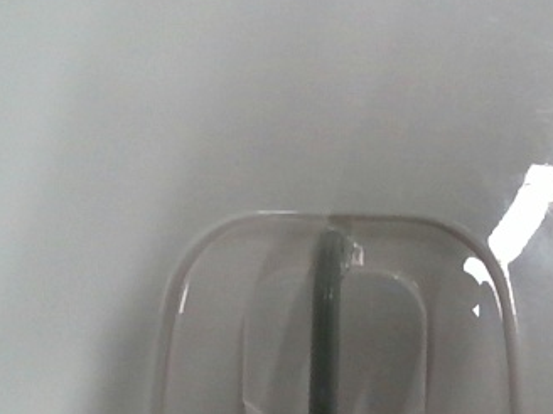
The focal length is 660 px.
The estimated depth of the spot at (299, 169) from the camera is 18.6 cm.
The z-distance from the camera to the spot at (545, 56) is 16.9 cm.
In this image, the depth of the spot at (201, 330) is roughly 19.1 cm.
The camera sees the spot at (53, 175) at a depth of 18.6 cm.
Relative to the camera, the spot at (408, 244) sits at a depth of 18.1 cm.
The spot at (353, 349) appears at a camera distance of 18.2 cm.
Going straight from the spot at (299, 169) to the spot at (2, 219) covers 8.0 cm.
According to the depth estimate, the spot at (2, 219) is 18.4 cm from the camera.
